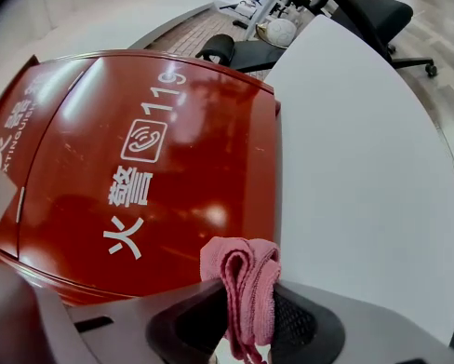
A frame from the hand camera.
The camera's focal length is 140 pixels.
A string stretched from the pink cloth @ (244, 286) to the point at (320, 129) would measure eighteen centimetres.
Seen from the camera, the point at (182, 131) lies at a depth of fourteen centimetres.
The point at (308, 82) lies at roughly eighteen centimetres from the camera.
